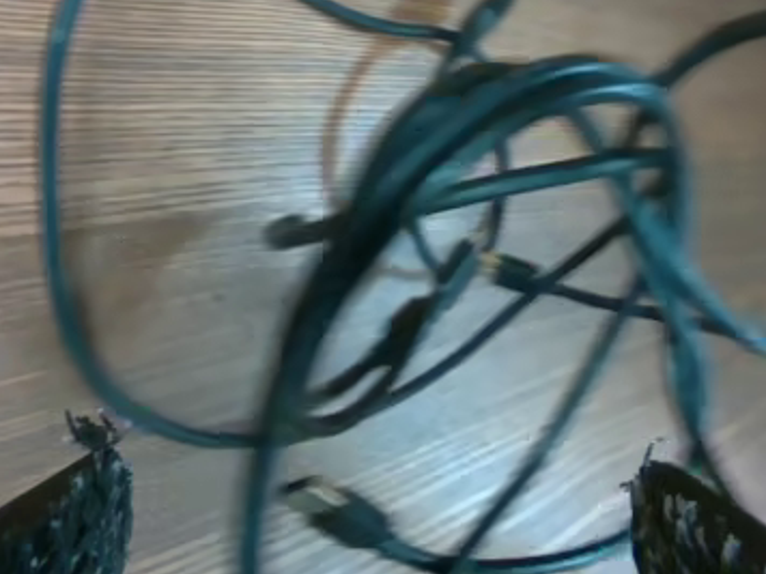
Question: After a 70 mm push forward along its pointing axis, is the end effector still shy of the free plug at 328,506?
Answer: Yep.

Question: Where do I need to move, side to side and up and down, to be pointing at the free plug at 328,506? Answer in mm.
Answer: Move 28 mm left and 167 mm down to align with the free plug at 328,506.

